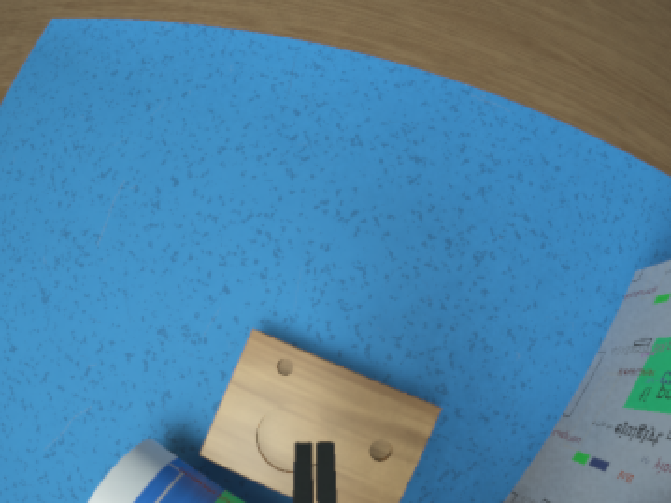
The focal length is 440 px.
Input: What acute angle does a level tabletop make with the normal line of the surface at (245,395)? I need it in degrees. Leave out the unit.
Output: 90
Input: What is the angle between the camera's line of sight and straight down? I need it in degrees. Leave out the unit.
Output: 14
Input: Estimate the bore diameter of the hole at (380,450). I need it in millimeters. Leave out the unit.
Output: 10
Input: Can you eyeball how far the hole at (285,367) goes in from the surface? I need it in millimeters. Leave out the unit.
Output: 6
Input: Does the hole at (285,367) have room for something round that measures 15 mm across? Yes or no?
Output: No
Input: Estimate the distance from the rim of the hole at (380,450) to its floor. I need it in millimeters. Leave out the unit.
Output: 6
